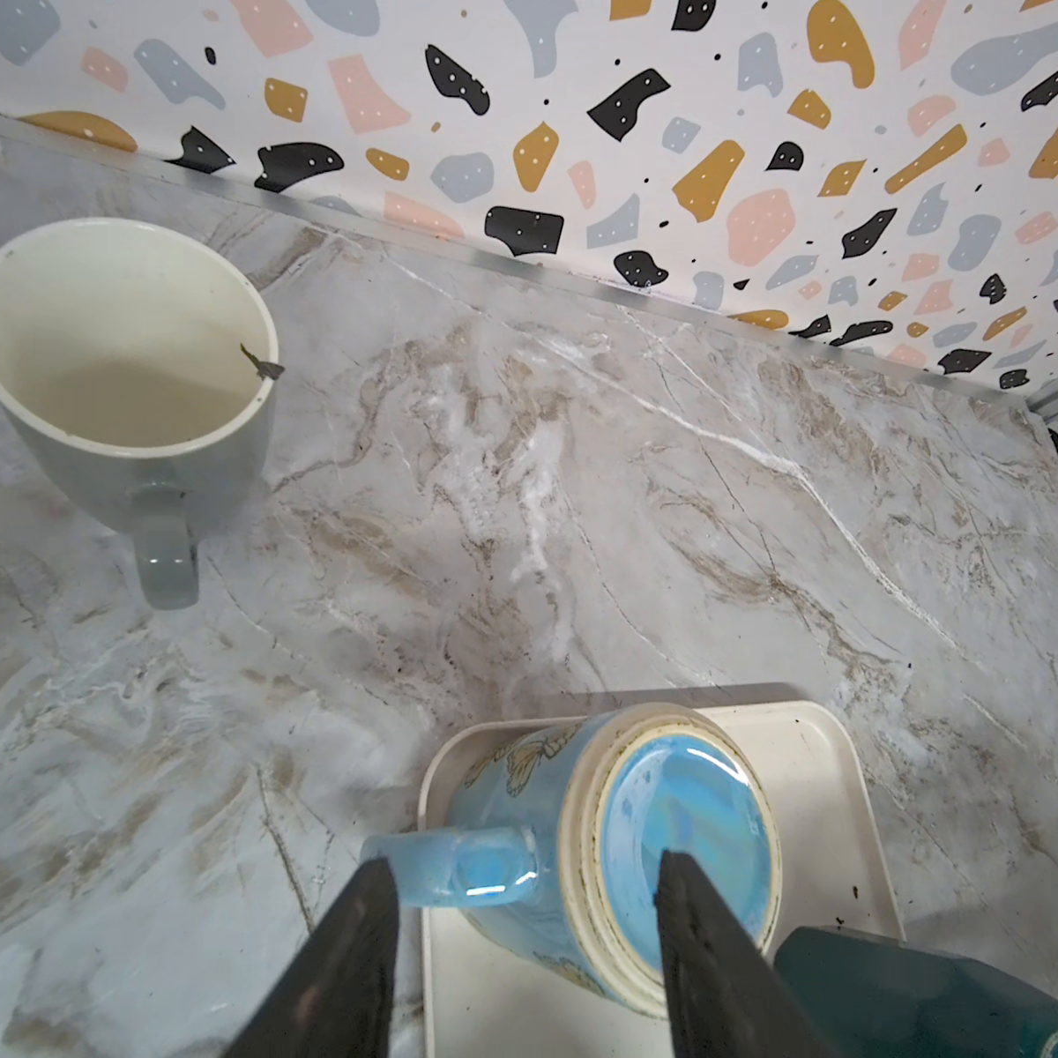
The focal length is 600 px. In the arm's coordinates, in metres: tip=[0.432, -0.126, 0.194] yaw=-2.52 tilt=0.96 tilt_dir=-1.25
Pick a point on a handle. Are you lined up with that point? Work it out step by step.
Handle: pixel (458, 868)
Going straight down, the gripper lands at: (351, 874)
Offset right in the picture ≈ 0.015 m
Offset up in the picture ≈ 0.003 m
Picture right, in the arm's axes = (cos(yaw), sin(yaw)) = (cos(-2.52), sin(-2.52)) = (-0.813, -0.582)
Picture up, in the arm's axes = (-sin(yaw), cos(yaw)) = (0.582, -0.813)
Move = offset right * picture right + offset up * picture up = 0.015 * (-0.813, -0.582) + 0.003 * (0.582, -0.813) = (-0.010, -0.011) m
Target = tip + move = (0.432, -0.126) + (-0.010, -0.011) = (0.422, -0.137) m
Length of the move = sqrt((-0.010)^2 + (-0.011)^2) = 0.015 m
Lined up (within 0.02 m)? 0.015 < 0.02, so yes
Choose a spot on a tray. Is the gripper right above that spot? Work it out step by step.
Tray: pixel (499, 1008)
Going straight down, the gripper lands at: (351, 874)
Offset right in the picture ≈ 0.065 m
Offset up in the picture ≈ -0.048 m
Picture right, in the arm's axes = (cos(yaw), sin(yaw)) = (cos(-2.52), sin(-2.52)) = (-0.813, -0.582)
Picture up, in the arm's axes = (-sin(yaw), cos(yaw)) = (0.582, -0.813)
Move = offset right * picture right + offset up * picture up = 0.065 * (-0.813, -0.582) + (-0.048) * (0.582, -0.813) = (-0.081, 0.001) m
Target = tip + move = (0.432, -0.126) + (-0.081, 0.001) = (0.351, -0.125) m
Length of the move = sqrt((-0.081)^2 + 0.001^2) = 0.081 m
Lined up (within 0.02 m)? 0.081 >= 0.02, so no
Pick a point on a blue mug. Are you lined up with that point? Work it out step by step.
Blue mug: pixel (569, 809)
Going straight down, the gripper lands at: (351, 874)
Offset right in the picture ≈ 0.043 m
Offset up in the picture ≈ 0.017 m
Picture right, in the arm's axes = (cos(yaw), sin(yaw)) = (cos(-2.52), sin(-2.52)) = (-0.813, -0.582)
Picture up, in the arm's axes = (-sin(yaw), cos(yaw)) = (0.582, -0.813)
Move = offset right * picture right + offset up * picture up = 0.043 * (-0.813, -0.582) + 0.017 * (0.582, -0.813) = (-0.025, -0.039) m
Target = tip + move = (0.432, -0.126) + (-0.025, -0.039) = (0.407, -0.165) m
Length of the move = sqrt((-0.025)^2 + (-0.039)^2) = 0.046 m
Lined up (within 0.02 m)? 0.046 >= 0.02, so no
